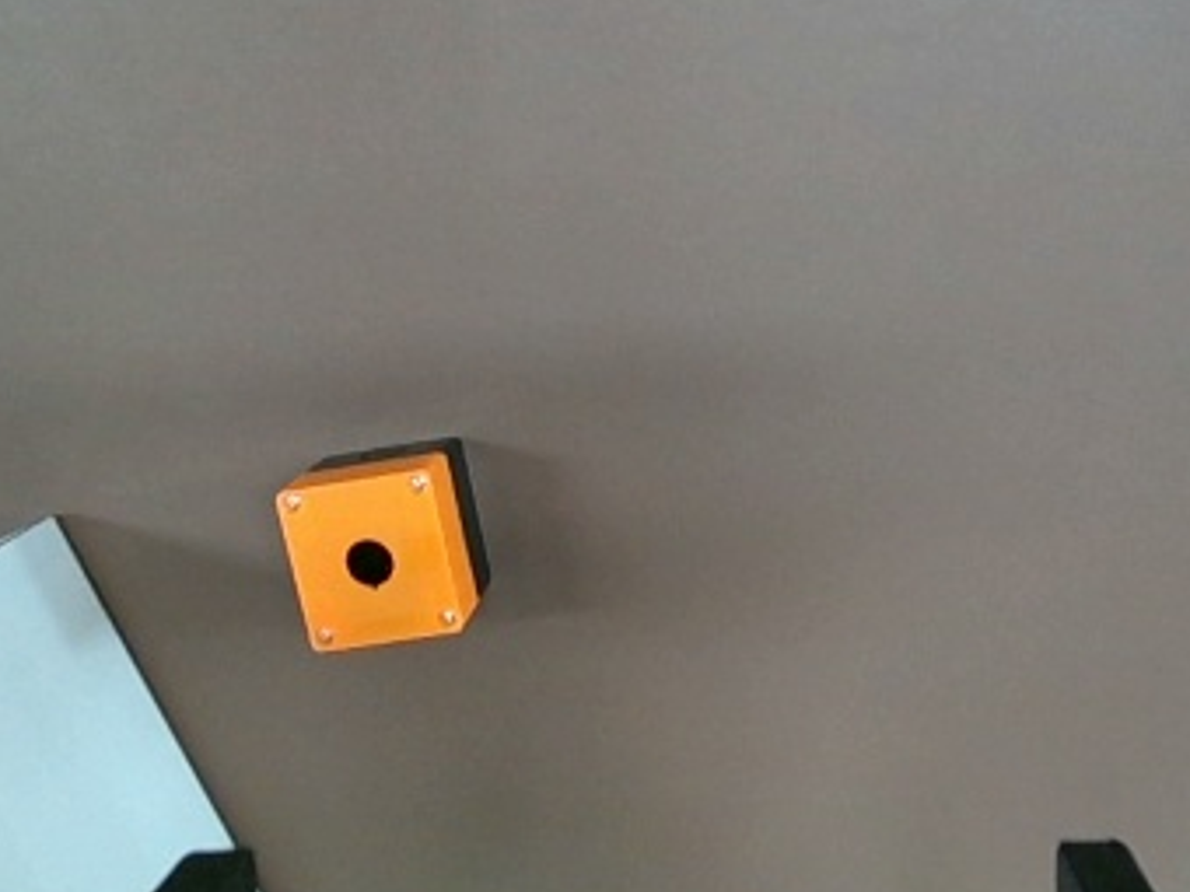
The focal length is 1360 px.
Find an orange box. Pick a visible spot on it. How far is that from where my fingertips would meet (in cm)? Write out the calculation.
Where the fingertips would meet: pixel (660, 869), depth: about 16.4 cm
Orange box: pixel (379, 526), depth: about 60.5 cm
Ahead = object depth - fingertip depth = 60.5 - 16.4 = 44.1 cm
Right of the fingertips: about -15.5 cm
Down from the fingertips: about 0.7 cm
Straight-line distance = sqrt(ahead^2 + right^2 + down^2) = sqrt(44.1^2 + (-15.5)^2 + 0.7^2) = 46.7 cm
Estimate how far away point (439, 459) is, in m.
0.625
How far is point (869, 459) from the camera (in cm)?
65.7
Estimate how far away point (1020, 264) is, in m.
0.636
